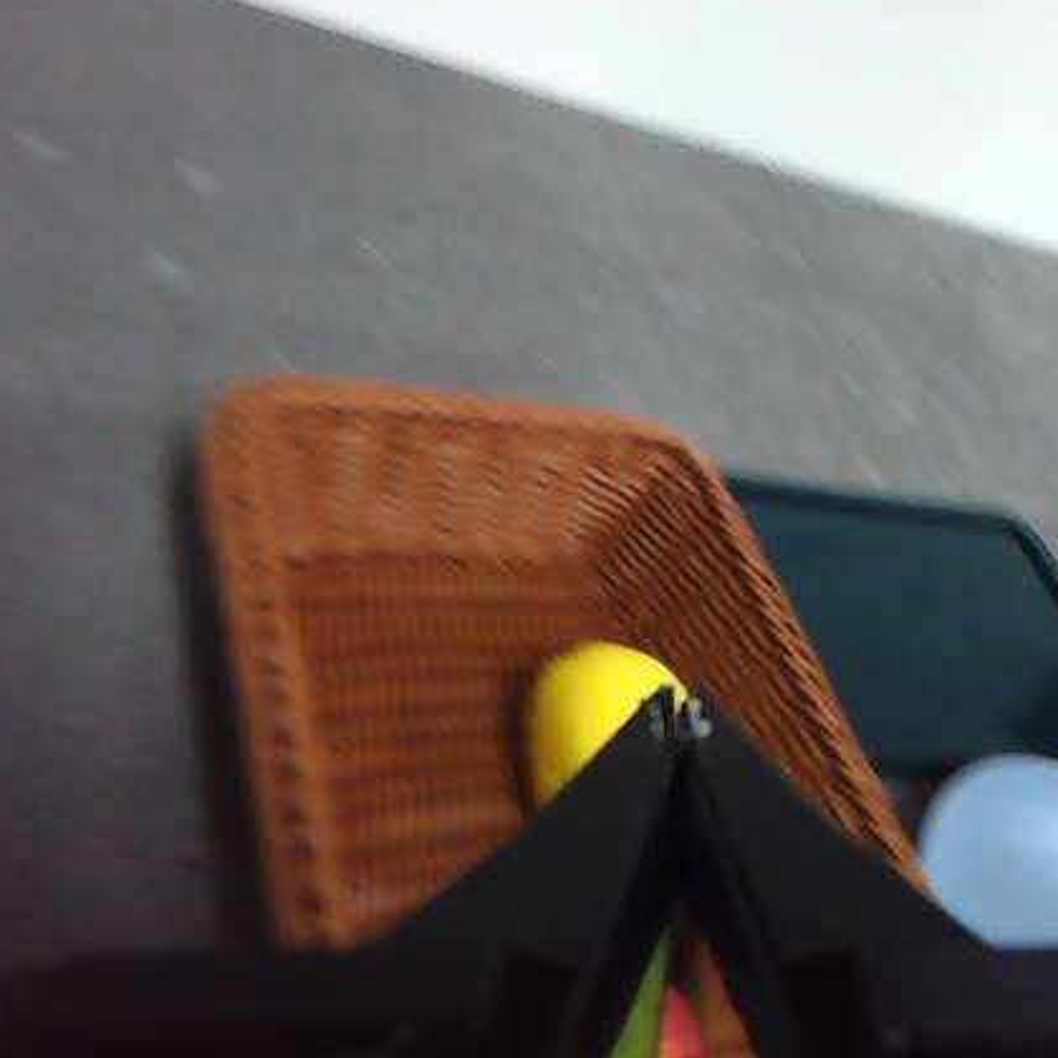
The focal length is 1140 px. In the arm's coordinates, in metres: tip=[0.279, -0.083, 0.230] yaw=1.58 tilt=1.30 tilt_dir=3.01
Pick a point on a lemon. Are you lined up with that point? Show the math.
Lemon: at (589, 708)
Spot straight below the gripper: below the image
Offset right in the image: about 0.048 m
Offset up in the image: about 0.145 m
Image right, in the arm's axes = (cos(yaw), sin(yaw)) = (cos(1.58), sin(1.58)) = (-0.009, 1.000)
Image up, in the arm's axes = (-sin(yaw), cos(yaw)) = (-1.000, -0.009)
Move = offset right * image right + offset up * image up = 0.048 * (-0.009, 1.000) + 0.145 * (-1.000, -0.009) = (-0.145, 0.047) m
Goal = tip + move = (0.279, -0.083) + (-0.145, 0.047) = (0.134, -0.036) m
Distance to move = sqrt((-0.145)^2 + 0.047^2) = 0.152 m
Lined up (within 0.02 m)? 0.152 >= 0.02, so no
